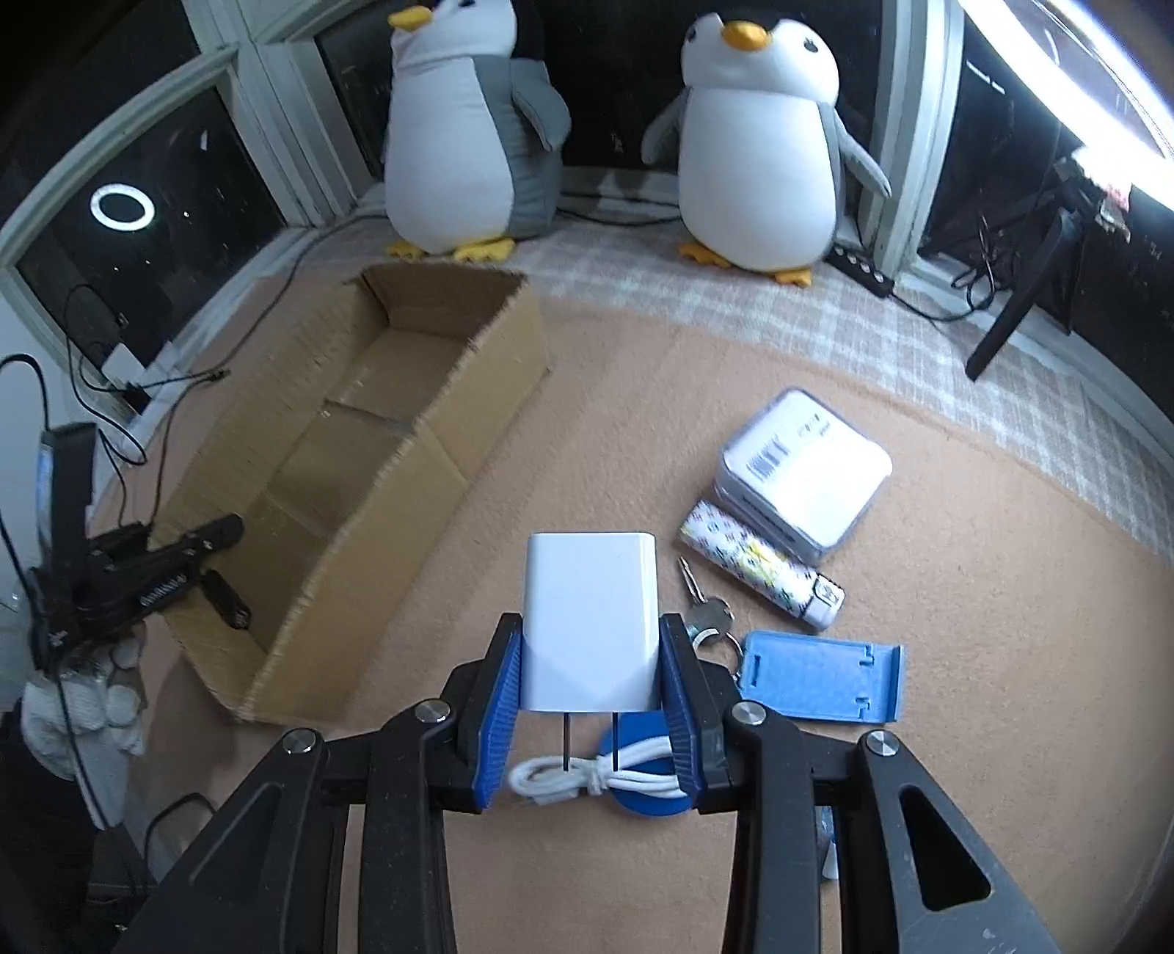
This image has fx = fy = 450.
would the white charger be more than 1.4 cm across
Yes
